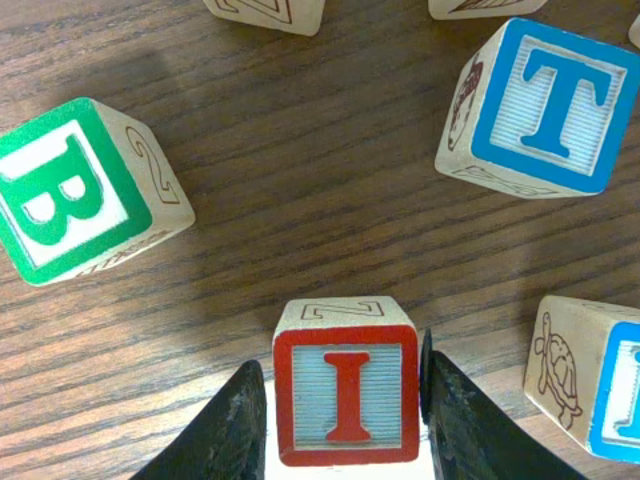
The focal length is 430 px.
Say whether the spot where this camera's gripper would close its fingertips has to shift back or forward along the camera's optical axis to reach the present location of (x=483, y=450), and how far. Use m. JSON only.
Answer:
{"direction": "back", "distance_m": 0.037}

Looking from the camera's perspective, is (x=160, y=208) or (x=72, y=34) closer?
(x=160, y=208)

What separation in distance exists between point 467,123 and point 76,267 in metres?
0.087

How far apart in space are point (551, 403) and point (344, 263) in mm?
62

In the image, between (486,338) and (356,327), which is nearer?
(356,327)

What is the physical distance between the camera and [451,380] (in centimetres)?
7.8

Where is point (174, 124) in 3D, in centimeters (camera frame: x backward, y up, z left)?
(-11.7, 3.1, 3.9)

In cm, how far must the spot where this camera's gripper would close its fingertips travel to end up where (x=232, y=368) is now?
3.7

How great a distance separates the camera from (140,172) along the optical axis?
0.093 metres

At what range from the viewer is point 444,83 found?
0.376 feet

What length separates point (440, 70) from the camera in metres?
0.114

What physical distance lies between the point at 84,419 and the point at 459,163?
12.1cm

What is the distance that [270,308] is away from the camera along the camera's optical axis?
0.119 metres

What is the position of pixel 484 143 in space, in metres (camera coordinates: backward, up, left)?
(-0.086, 0.019, -0.033)

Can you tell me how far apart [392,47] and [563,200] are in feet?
0.205

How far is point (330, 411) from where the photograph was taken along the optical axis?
0.288 ft

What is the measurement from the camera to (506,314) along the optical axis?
11.8 centimetres

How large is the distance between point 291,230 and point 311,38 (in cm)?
5.1

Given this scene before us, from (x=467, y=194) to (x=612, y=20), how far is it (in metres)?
0.061

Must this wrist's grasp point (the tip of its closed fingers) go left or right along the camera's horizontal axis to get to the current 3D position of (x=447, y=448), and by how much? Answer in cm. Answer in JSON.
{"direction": "right", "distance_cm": 2.0}

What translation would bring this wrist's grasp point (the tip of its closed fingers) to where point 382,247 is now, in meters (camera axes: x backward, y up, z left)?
(-0.023, 0.032, -0.014)

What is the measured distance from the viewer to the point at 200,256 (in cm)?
11.9

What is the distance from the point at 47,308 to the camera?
0.120 meters

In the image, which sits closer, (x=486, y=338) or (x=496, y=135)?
(x=496, y=135)

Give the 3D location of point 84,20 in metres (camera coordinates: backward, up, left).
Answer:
(-0.116, 0.058, 0.062)
